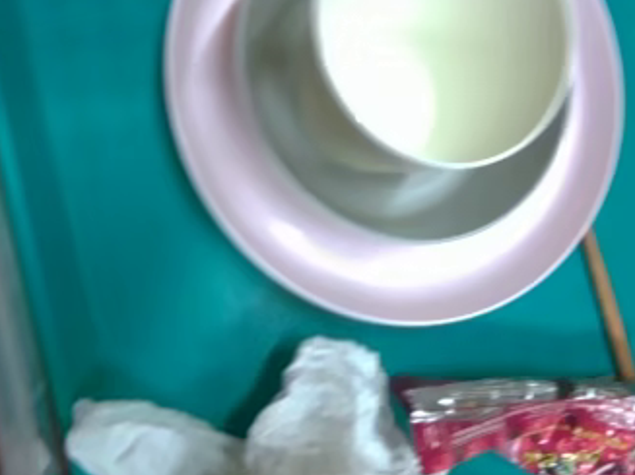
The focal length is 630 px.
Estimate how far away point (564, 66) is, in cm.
17.8
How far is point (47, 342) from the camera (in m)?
0.220
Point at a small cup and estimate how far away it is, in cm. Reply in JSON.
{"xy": [437, 28], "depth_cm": 17.0}
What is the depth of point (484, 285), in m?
0.264
